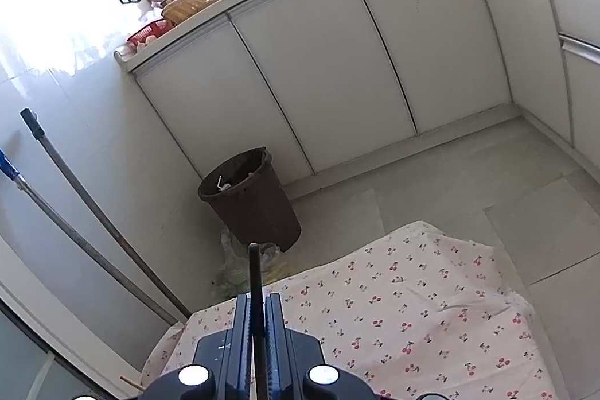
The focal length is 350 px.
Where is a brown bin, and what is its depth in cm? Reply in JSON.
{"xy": [251, 202], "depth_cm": 104.1}
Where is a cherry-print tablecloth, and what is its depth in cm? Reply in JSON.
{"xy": [426, 329], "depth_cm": 40.3}
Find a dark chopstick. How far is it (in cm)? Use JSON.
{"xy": [257, 300], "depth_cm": 11.8}
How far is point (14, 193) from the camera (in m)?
0.60
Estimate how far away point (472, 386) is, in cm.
31.6
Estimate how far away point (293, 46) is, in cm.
100.7
